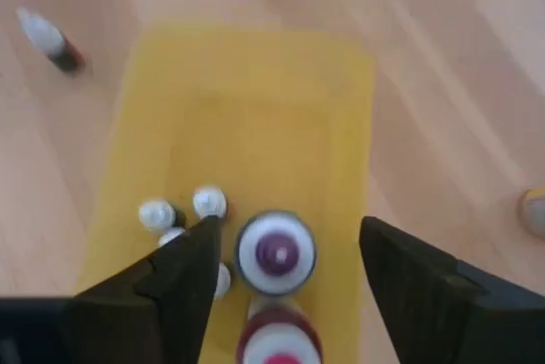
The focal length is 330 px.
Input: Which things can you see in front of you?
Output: A yellow tray or board with several small white-capped bottles and two larger round-topped containers, another small bottle and a partly visible object off to the sides, and a wooden surface underneath.
Input: Euclidean distance, fingertips → the purple-red cap at column 277, row 252? Reply in plain English.
Output: Approximately 0.01 m.
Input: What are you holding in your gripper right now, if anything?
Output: Nothing; the gripper is open.
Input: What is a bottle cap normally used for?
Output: Closing a bottle.
